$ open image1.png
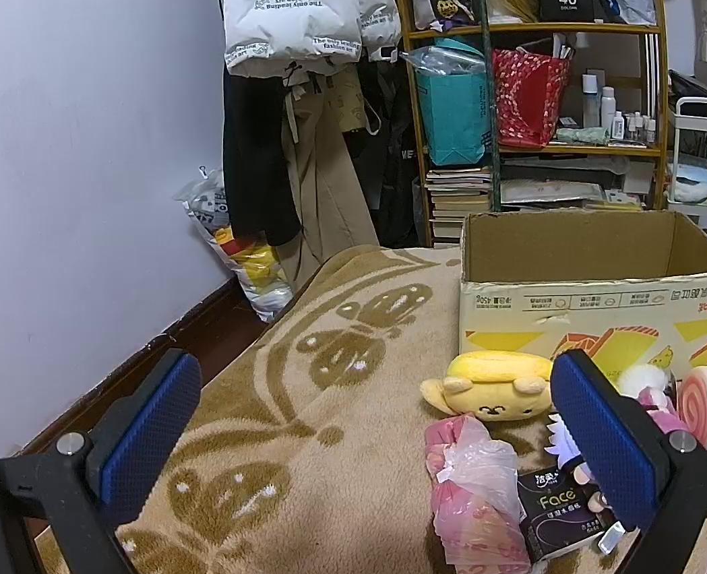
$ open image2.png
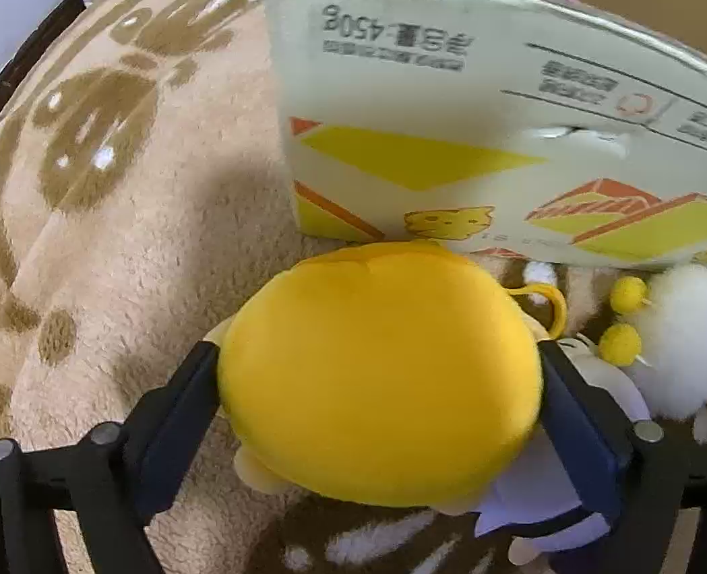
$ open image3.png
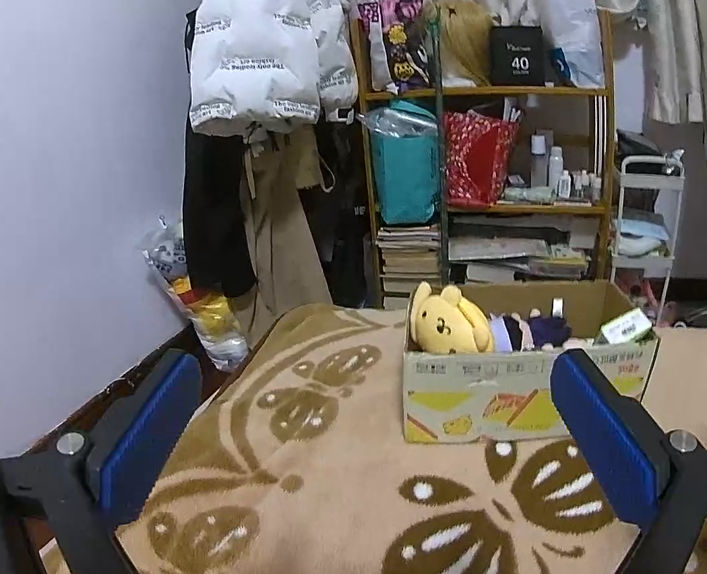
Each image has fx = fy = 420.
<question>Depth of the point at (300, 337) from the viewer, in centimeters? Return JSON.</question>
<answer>{"value_cm": 63.7}</answer>
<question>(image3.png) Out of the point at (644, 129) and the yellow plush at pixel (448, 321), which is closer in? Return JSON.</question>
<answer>{"value": "yellow plush at pixel (448, 321)"}</answer>
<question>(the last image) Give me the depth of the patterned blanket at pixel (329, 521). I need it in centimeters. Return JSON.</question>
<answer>{"value_cm": 32.3}</answer>
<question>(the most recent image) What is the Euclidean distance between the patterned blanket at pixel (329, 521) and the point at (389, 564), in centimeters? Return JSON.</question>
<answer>{"value_cm": 6.8}</answer>
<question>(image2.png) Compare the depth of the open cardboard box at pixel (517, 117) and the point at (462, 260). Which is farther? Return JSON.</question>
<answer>{"value": "point at (462, 260)"}</answer>
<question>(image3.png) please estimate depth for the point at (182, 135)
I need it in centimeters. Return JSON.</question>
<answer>{"value_cm": 119.3}</answer>
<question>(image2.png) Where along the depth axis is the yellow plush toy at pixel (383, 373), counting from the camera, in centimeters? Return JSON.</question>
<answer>{"value_cm": 9.4}</answer>
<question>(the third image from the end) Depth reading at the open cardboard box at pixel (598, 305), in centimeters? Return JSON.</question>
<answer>{"value_cm": 27.0}</answer>
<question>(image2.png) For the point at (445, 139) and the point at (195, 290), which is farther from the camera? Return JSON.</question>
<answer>{"value": "point at (195, 290)"}</answer>
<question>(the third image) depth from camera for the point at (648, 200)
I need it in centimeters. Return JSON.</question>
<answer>{"value_cm": 106.4}</answer>
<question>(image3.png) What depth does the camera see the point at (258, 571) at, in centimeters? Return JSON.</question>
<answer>{"value_cm": 27.6}</answer>
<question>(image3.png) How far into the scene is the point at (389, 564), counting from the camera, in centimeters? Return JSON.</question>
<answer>{"value_cm": 27.8}</answer>
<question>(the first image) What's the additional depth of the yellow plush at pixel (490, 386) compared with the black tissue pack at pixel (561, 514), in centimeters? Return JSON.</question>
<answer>{"value_cm": 5.6}</answer>
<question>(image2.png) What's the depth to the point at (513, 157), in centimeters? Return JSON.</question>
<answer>{"value_cm": 8.9}</answer>
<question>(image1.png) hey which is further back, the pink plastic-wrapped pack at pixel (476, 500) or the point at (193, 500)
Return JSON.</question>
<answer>{"value": "point at (193, 500)"}</answer>
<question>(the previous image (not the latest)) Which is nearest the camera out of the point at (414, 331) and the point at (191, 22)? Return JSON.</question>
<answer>{"value": "point at (414, 331)"}</answer>
